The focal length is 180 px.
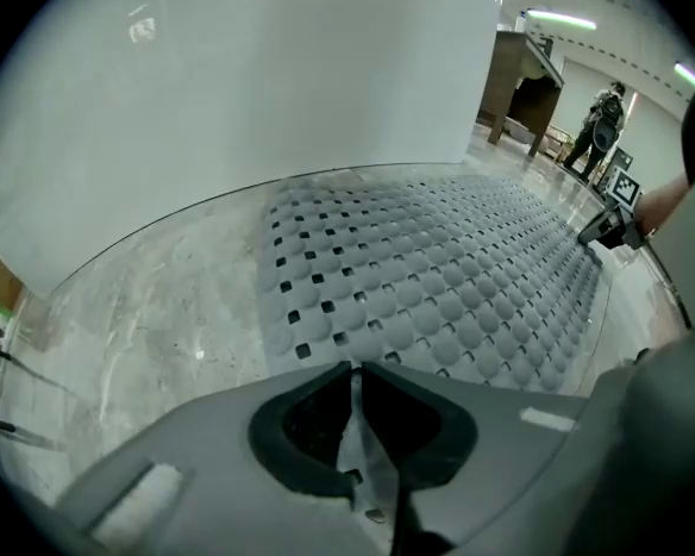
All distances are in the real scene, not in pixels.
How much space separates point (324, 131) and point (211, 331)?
338mm

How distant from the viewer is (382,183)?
0.964 feet

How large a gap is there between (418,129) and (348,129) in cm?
16.3

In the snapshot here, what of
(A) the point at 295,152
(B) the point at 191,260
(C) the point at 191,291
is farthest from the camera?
(A) the point at 295,152

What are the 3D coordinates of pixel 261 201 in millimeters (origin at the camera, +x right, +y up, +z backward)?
(-138, 121, -260)

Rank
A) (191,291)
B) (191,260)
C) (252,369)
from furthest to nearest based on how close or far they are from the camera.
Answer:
(191,260)
(191,291)
(252,369)

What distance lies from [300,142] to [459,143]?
0.410 meters

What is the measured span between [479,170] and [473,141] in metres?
0.639

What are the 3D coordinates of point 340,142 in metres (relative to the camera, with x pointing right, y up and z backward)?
(-0.013, 0.251, -0.286)

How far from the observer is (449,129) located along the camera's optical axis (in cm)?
32.1

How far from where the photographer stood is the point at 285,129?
0.774 ft

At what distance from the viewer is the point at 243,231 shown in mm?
218

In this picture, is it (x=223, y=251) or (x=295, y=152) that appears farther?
(x=295, y=152)

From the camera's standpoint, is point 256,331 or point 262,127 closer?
point 256,331

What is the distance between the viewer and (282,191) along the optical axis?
0.272 meters

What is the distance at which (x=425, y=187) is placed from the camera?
293 mm

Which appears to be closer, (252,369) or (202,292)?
(252,369)

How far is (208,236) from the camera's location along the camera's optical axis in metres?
0.215

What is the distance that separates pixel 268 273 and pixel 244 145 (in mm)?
232

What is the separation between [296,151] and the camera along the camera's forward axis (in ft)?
0.896

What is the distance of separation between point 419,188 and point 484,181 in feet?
0.758

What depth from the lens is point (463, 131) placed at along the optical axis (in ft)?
1.100

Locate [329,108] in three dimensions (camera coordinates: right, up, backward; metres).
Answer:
(-0.033, 0.280, -0.232)
